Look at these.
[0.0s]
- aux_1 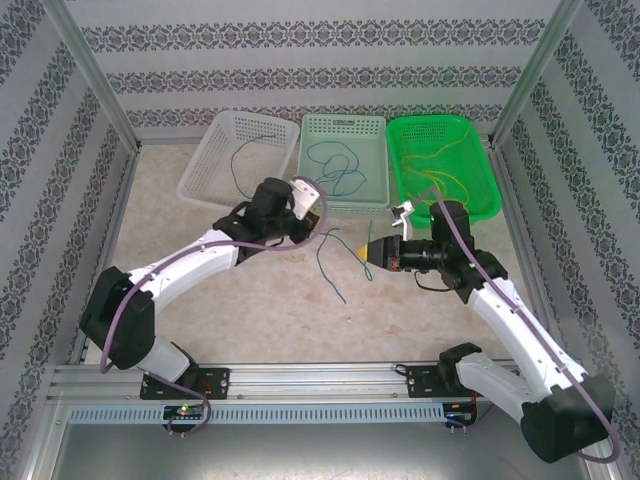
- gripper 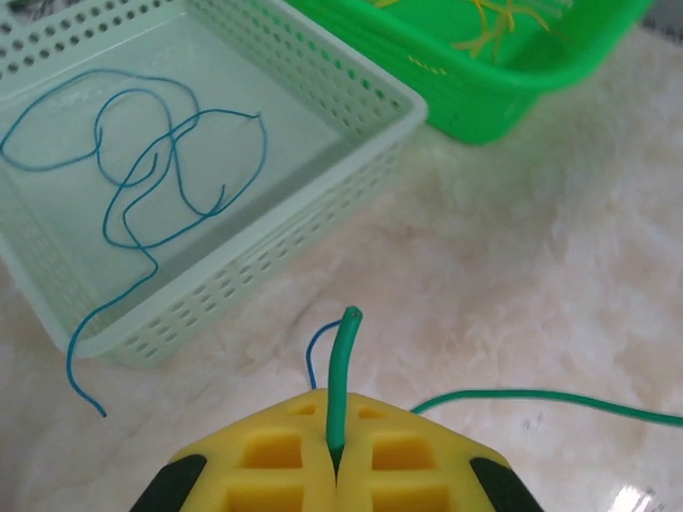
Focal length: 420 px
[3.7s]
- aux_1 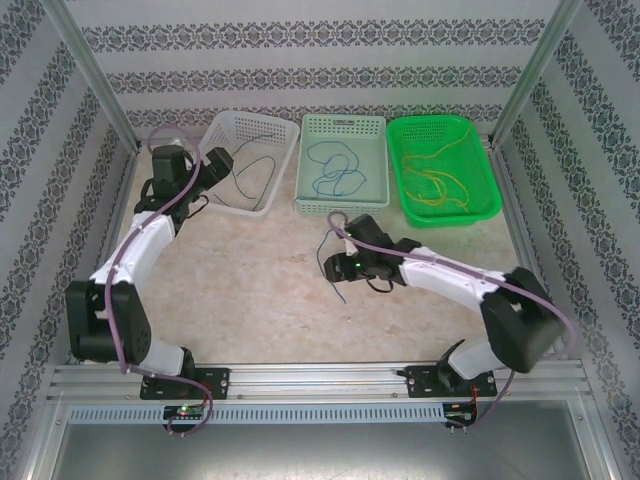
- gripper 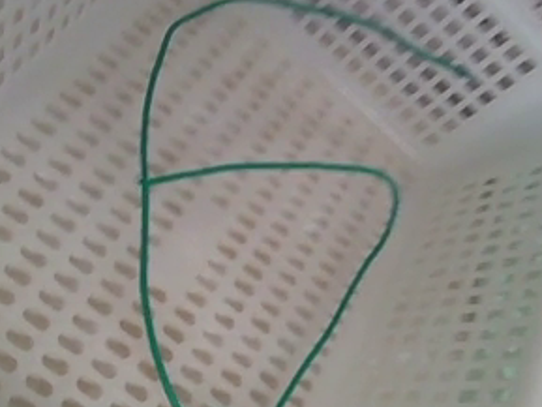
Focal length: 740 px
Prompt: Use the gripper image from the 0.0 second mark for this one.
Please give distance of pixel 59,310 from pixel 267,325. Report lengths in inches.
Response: ~4.8 inches

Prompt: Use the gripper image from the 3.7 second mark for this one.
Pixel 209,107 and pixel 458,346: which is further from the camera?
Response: Pixel 209,107, I'd say.

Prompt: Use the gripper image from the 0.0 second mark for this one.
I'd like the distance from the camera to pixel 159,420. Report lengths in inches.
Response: Approximately 10.1 inches.

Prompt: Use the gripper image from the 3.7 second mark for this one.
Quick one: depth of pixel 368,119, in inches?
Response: 16.5 inches from the camera.

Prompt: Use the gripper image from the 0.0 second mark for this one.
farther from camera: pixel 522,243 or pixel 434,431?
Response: My answer is pixel 522,243.

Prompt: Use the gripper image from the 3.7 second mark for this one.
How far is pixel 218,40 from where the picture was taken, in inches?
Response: 15.1 inches.

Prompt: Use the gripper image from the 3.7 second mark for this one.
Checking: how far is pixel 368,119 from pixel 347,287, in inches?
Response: About 4.3 inches, straight-line.

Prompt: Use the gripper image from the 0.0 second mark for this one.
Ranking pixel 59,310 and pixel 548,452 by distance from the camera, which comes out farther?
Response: I'd go with pixel 548,452.

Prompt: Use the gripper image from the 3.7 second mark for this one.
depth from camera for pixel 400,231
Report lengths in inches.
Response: Roughly 15.8 inches.

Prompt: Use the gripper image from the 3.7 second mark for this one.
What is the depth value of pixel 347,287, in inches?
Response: That's 14.3 inches.

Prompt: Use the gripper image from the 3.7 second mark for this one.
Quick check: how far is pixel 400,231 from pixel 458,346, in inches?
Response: Straight line: 3.8 inches.

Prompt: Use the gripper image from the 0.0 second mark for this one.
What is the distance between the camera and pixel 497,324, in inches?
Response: About 11.4 inches from the camera.

